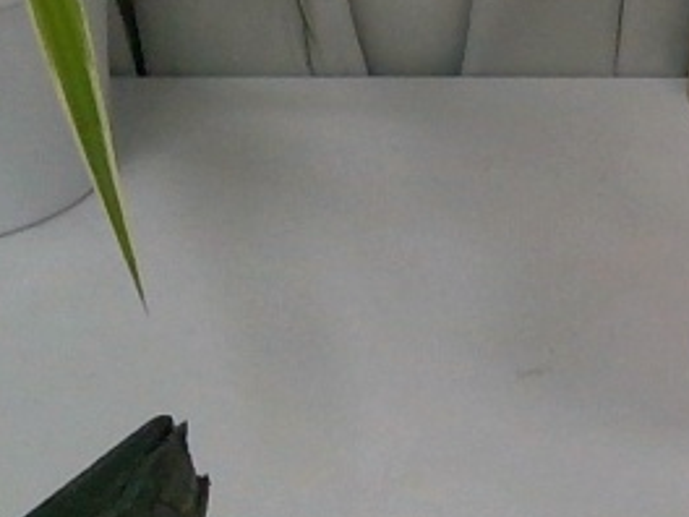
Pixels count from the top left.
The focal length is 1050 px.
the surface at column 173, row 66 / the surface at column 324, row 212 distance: 18 cm
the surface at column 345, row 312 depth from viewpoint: 45 cm
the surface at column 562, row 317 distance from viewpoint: 44 cm
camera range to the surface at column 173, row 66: 65 cm
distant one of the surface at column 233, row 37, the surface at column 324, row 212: the surface at column 233, row 37
